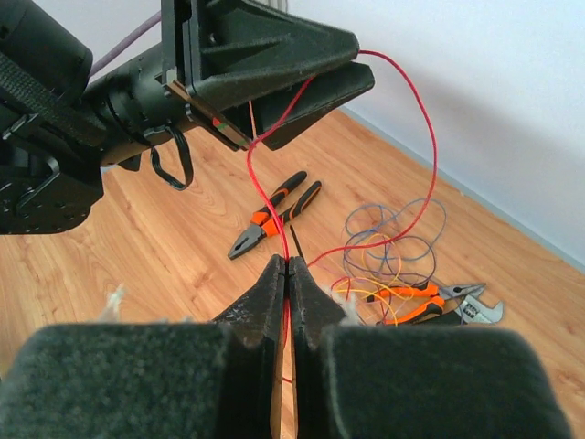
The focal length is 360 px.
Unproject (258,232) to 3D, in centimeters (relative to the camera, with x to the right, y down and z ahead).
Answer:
(-5.0, 2.4, 55.9)

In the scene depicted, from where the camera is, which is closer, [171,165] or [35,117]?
[35,117]

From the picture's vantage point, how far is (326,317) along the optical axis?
0.082 meters

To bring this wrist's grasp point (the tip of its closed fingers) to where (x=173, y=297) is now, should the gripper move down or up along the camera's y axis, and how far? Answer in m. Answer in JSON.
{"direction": "down", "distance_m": 0.099}

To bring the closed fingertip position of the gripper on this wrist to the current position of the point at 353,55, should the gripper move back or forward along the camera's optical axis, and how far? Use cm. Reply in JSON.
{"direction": "forward", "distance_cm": 2.4}

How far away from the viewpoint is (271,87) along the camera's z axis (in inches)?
7.12

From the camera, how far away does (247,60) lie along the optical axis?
187mm

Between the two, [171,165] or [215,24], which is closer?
[215,24]

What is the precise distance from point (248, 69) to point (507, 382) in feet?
0.591

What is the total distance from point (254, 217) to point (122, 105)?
36.1cm

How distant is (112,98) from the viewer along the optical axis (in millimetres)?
224

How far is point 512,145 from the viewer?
19.96 inches

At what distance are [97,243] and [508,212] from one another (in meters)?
0.679

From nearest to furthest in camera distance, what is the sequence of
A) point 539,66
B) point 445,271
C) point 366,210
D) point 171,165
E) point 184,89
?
1. point 184,89
2. point 539,66
3. point 445,271
4. point 366,210
5. point 171,165

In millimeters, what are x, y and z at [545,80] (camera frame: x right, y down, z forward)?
(310, -166, 427)

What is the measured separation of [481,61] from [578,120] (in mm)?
139

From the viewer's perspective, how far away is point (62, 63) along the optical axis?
0.198 m

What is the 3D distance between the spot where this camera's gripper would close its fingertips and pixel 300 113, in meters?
0.100

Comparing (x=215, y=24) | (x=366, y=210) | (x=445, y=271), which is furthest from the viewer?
(x=366, y=210)

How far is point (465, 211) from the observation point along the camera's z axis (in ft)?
1.886

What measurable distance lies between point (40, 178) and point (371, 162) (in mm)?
528

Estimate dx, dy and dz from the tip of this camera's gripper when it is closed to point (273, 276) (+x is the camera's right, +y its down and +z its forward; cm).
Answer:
(0.1, 0.0, -3.4)

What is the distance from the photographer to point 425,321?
47.0 cm

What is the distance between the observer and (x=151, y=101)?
0.219 metres

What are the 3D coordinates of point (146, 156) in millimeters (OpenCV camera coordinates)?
(-282, -119, 696)

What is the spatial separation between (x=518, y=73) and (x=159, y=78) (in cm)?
44.9

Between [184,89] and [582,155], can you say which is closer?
[184,89]
